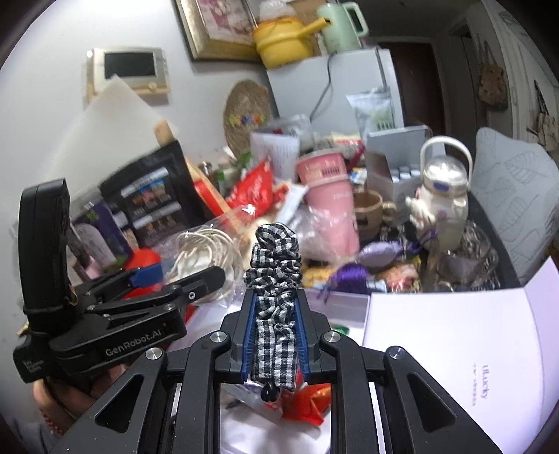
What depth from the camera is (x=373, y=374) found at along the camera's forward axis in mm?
60

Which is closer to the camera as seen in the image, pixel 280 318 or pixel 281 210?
pixel 280 318

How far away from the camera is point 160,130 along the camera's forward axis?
256mm

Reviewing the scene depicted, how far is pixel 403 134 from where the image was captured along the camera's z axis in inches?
14.44

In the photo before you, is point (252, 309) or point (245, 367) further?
point (252, 309)

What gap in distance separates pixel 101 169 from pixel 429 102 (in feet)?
12.698

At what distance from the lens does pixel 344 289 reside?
24.6cm

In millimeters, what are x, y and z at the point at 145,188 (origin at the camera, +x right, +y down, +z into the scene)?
(-190, -73, 269)

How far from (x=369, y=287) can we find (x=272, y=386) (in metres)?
0.193

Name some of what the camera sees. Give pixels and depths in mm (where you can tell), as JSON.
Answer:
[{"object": "white fridge", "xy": [332, 94], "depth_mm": 669}, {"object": "open white box", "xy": [454, 335]}, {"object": "black-and-white checked scrunchie", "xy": [274, 276], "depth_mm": 116}, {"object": "white teapot", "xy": [444, 189], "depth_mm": 237}, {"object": "pink cup", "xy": [328, 196], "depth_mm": 307}]

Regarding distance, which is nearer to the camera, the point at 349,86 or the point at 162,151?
the point at 162,151

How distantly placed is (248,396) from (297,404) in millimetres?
49

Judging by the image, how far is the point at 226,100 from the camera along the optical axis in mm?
402

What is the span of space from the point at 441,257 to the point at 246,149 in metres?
0.497

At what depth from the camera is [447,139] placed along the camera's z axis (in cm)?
22.0

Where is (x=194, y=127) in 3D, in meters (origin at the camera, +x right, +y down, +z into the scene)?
(-0.239, -0.328, 0.544)

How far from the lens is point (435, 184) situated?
0.809 feet

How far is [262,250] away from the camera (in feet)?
0.405
